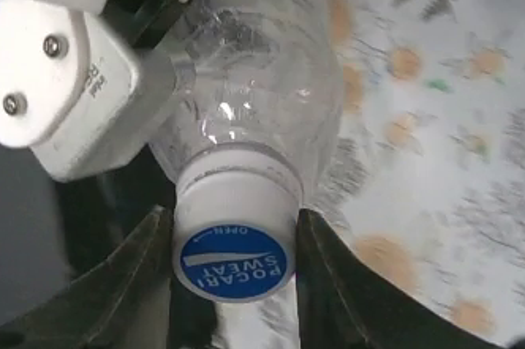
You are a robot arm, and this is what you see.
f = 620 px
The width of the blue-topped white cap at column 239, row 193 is 2.6 centimeters.
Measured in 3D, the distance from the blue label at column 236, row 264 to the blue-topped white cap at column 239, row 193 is 1.5 centimeters.
